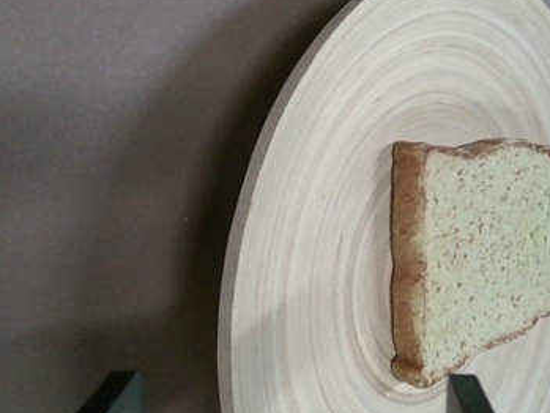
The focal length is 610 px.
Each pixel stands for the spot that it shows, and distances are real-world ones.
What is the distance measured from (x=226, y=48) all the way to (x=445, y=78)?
0.385 ft

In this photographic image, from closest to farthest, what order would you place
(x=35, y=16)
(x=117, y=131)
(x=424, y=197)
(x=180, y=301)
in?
(x=35, y=16), (x=117, y=131), (x=180, y=301), (x=424, y=197)

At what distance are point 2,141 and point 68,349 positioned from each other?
0.233ft

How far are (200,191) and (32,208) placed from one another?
0.207 feet

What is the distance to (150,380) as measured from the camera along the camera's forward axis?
23.3 cm

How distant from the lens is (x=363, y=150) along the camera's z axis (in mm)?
270

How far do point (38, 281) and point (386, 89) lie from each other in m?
0.161

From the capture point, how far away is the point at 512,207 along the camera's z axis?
32.2 cm

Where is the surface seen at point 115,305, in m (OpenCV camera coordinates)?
(-0.055, 0.034, 0.221)

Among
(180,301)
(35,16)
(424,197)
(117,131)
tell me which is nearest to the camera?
(35,16)

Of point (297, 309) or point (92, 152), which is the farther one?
point (297, 309)

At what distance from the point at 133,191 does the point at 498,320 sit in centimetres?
21.1

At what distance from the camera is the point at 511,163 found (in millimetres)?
317

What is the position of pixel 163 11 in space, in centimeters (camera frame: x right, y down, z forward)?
(-4.0, -7.1, 22.4)

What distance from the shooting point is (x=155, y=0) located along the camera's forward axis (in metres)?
0.221

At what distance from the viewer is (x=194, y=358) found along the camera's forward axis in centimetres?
24.5

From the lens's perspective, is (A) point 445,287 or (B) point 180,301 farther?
(A) point 445,287

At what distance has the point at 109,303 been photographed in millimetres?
219

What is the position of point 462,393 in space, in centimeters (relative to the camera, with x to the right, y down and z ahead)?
(4.4, 4.3, 14.0)

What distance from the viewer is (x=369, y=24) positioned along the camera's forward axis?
23.5cm

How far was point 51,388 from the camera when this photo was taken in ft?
0.683

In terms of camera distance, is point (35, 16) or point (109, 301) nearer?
point (35, 16)

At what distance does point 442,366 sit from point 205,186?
150 millimetres
